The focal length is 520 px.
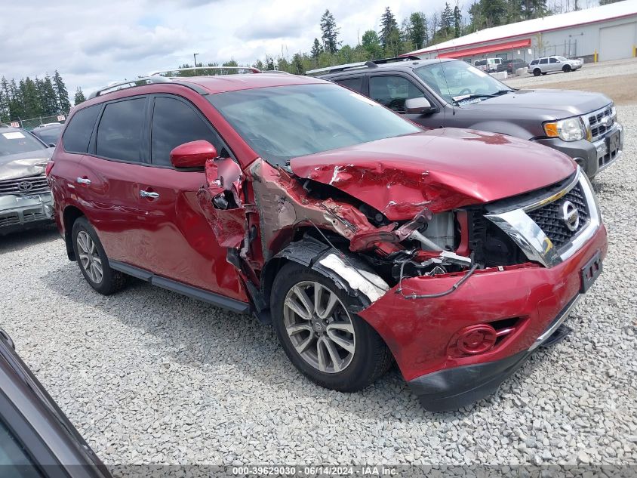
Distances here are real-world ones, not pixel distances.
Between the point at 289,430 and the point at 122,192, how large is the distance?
257 centimetres

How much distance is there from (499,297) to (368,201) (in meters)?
0.84

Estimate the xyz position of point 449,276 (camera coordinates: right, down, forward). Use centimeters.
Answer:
(64, 19, 256)

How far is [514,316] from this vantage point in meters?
2.52

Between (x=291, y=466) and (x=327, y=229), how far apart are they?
126 centimetres

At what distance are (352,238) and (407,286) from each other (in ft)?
1.29

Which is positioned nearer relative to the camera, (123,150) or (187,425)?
(187,425)

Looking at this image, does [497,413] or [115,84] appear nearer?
[497,413]

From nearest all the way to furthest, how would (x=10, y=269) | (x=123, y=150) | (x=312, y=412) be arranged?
(x=312, y=412), (x=123, y=150), (x=10, y=269)

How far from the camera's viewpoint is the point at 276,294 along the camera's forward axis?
320cm

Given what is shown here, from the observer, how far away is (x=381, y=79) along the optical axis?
720 centimetres

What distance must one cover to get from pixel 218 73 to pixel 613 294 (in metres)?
4.06

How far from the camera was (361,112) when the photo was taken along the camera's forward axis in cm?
425

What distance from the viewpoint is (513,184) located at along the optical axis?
2722mm

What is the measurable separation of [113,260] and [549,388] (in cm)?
386

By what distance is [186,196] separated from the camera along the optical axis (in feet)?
12.2

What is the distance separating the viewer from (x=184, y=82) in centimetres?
413

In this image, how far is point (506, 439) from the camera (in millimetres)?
2585

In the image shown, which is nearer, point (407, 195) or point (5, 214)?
point (407, 195)

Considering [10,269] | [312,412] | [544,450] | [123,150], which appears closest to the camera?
[544,450]

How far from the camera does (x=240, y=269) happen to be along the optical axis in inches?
134

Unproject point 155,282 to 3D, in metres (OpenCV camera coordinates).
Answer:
(-1.36, 0.36, 4.33)

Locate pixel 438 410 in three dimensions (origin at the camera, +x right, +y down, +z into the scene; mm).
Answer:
(621, 889, 2695)
